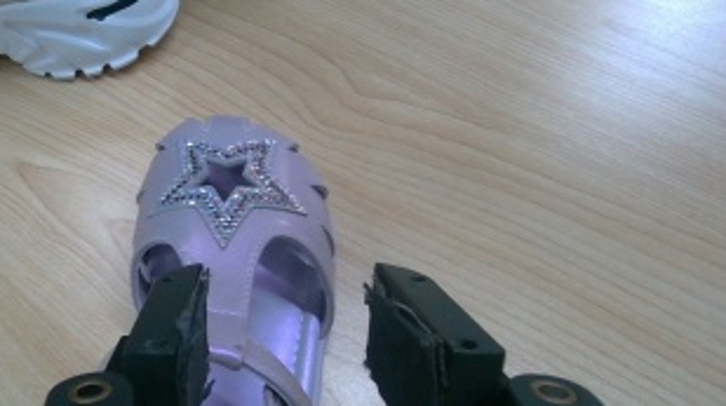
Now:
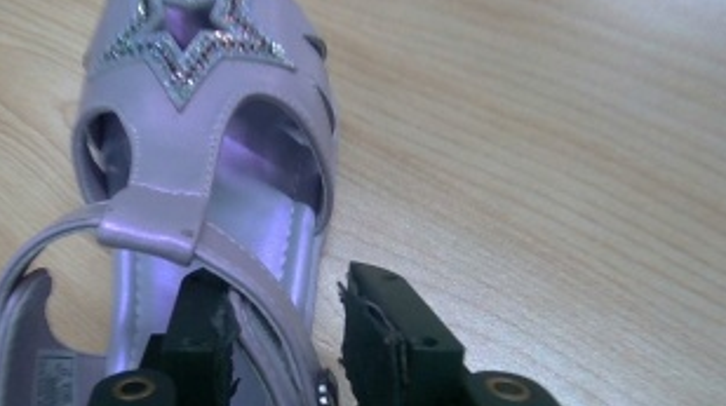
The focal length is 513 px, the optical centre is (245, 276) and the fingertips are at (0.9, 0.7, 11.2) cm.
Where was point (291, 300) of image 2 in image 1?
[303, 389]
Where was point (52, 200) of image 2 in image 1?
[100, 302]
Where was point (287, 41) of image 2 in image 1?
[300, 191]
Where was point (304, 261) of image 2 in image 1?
[311, 361]
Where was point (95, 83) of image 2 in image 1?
[153, 220]
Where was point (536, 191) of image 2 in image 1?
[494, 305]
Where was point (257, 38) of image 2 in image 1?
[278, 191]
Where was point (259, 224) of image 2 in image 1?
[275, 328]
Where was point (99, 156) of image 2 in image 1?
[146, 270]
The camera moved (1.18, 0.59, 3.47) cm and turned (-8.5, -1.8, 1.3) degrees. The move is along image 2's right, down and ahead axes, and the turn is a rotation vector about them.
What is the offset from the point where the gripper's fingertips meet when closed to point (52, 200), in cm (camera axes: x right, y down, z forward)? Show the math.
In image 1: (100, 302)
Lens distortion: small
Without the rotation = (100, 302) rotated by (8.5, 1.8, -1.3) degrees = (117, 229)
Parallax in x = 117 - 52 = 65 px
Pixels from centre = 117 - 245 = -128 px
Depth = (focal length × move right - pixels from centre × move ahead) / parallax = (513 × 1.18 - (-128) × 3.47) / 65 = (605.34 - (-444.16)) / 65 = 1049.5 / 65 = 16.1 cm
Right of the camera = (x - centre x) × depth / focal length = (52 - 245) × 16.1 / 513 = -6.1 cm
Down from the camera = (y - centre y) × depth / focal length = (200 - 276) × 16.1 / 513 = -2.4 cm
From the fingertips = (right, down, depth) - fingertips = (-6.1, -2.4, 16.1) - (0.9, 0.7, 11.2) = (-7.0, -3.1, 4.9) cm
Would the fingertips close on that exact spot? no
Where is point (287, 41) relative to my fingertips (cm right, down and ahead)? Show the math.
In image 1: (300, 191)
Lens distortion: small
Without the rotation = (300, 191) rotated by (8.5, 1.8, -1.3) degrees = (316, 108)
Parallax in y = 108 - 41 = 67 px
Pixels from centre = 108 - 276 = -168 px
Depth = (focal length × move down - pixels from centre × move ahead) / parallax = (513 × 0.59 - (-168) × 3.47) / 67 = (302.67 - (-582.96)) / 67 = 885.63 / 67 = 13.2 cm
Right of the camera = (x - centre x) × depth / focal length = (287 - 245) × 13.2 / 513 = 1.1 cm
Down from the camera = (y - centre y) × depth / focal length = (41 - 276) × 13.2 / 513 = -6.0 cm
From the fingertips = (right, down, depth) - fingertips = (1.1, -6.0, 13.2) - (0.9, 0.7, 11.2) = (0.2, -6.7, 2.0) cm
Would the fingertips close on that exact spot? no
